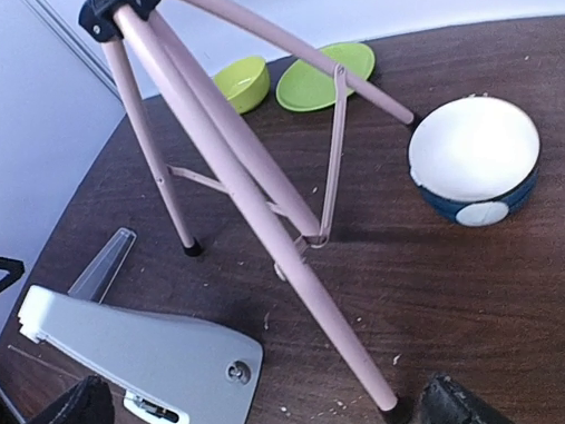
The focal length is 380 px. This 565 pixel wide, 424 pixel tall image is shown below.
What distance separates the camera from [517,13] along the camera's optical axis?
421mm

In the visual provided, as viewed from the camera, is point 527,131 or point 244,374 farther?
point 244,374

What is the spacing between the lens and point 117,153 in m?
0.733

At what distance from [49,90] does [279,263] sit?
31.69 inches

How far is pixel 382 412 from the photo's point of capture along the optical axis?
232 mm

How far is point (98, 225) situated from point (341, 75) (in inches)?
20.05

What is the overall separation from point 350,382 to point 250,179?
0.640 ft

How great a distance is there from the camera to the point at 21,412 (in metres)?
0.429

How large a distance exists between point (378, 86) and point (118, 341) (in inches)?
16.43

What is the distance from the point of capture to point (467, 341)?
253mm

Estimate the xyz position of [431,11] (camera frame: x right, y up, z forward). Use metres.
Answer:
(0.228, 0.296, 0.482)

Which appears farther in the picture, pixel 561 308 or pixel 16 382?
pixel 16 382

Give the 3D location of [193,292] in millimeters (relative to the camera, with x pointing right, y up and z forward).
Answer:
(-100, -91, 414)

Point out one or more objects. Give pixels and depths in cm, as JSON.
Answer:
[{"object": "metronome", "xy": [147, 363], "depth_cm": 23.4}]

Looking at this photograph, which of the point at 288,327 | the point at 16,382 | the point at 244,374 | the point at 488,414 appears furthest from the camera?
the point at 16,382

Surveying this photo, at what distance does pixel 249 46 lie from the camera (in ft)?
2.161

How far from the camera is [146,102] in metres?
0.821

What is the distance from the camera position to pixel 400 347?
10.91 inches
